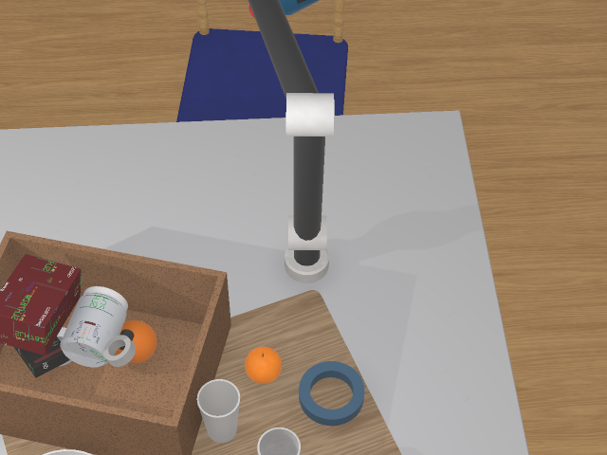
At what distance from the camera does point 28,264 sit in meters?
1.863

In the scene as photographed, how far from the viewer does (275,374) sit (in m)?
1.918

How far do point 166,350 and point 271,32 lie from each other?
2.009 feet

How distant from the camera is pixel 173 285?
1.936 metres

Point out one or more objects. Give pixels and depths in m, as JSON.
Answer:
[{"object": "jar", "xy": [94, 325], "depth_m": 1.851}]

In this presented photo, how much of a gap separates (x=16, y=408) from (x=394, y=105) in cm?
207.4

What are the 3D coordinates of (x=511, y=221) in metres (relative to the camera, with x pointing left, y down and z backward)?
(-0.625, -0.019, -3.305)

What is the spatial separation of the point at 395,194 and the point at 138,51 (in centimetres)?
177.2

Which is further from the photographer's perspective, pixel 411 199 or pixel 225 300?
pixel 411 199

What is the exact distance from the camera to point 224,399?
186.2cm

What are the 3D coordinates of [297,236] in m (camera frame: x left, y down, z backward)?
(0.011, 0.016, -1.987)

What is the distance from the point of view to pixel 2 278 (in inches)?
75.76

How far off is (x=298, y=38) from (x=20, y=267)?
1.469 m

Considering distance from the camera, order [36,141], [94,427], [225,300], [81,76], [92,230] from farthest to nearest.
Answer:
1. [81,76]
2. [36,141]
3. [92,230]
4. [225,300]
5. [94,427]

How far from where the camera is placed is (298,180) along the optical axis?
70.34 inches

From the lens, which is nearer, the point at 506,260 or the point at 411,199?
the point at 411,199

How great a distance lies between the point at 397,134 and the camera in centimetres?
230.7

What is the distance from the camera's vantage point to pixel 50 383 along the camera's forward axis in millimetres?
1943
